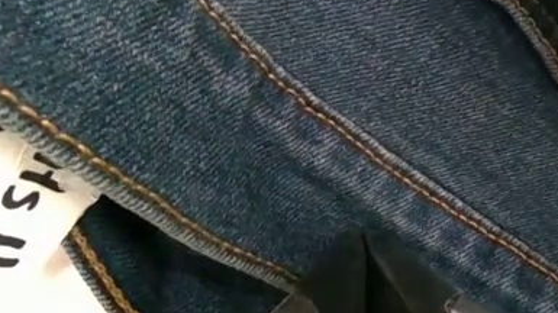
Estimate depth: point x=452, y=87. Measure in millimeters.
126 millimeters

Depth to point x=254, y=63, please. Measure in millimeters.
105 millimeters

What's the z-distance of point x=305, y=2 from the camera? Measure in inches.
4.4 inches

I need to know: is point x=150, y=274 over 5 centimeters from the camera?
yes

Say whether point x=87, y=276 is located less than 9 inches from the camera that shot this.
yes

